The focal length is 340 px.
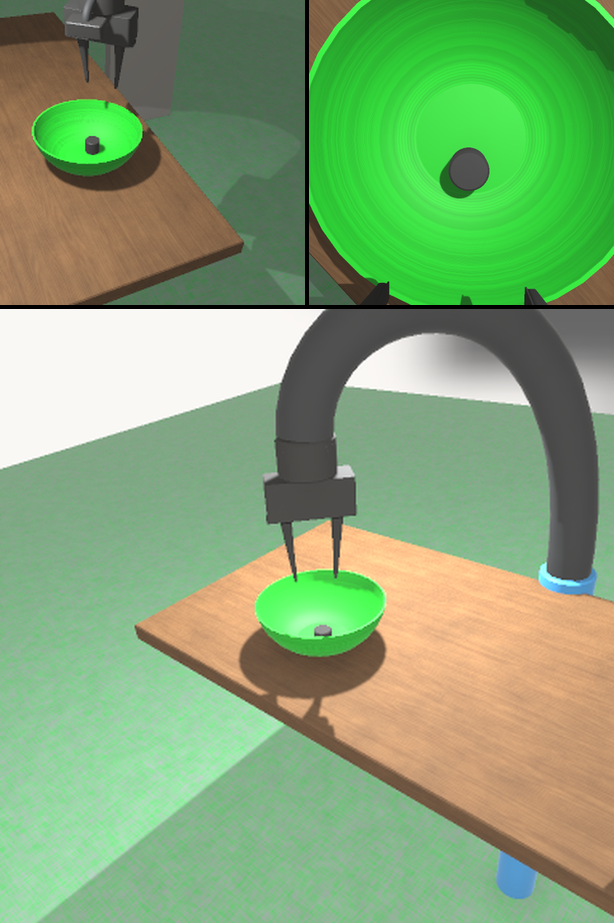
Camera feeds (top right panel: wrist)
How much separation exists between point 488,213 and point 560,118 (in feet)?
0.279

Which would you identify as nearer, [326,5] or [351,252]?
[351,252]

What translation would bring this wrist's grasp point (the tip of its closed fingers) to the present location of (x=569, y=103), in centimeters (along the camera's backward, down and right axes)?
(-10.5, -8.6, 7.4)

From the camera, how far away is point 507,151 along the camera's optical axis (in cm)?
25.4

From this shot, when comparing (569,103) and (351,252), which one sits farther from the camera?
(569,103)

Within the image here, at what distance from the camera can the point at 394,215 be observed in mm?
238

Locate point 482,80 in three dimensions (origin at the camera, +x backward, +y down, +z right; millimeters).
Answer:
(-248, -52, 15)

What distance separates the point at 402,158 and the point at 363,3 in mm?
110

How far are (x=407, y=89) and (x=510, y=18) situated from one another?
8.4cm

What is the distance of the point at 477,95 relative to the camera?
25.0cm

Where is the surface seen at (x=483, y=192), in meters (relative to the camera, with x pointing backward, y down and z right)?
(-0.257, 0.030, 0.016)

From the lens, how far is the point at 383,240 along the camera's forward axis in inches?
8.78

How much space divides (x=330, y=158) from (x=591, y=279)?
0.211 m

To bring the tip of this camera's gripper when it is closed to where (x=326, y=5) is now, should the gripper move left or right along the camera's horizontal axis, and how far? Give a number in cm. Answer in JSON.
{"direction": "left", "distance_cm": 9.7}

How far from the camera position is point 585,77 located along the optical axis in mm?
219

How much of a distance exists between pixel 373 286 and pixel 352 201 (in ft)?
0.292

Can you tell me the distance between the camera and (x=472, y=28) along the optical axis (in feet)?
0.740

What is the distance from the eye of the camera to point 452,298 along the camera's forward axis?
8.12 inches

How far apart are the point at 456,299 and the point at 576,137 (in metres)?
0.131

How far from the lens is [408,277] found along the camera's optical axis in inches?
8.33

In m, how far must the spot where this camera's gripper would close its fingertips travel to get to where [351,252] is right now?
0.094

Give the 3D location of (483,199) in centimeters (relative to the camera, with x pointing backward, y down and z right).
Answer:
(-25.6, 3.5, 1.7)

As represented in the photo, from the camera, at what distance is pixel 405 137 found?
25.1cm
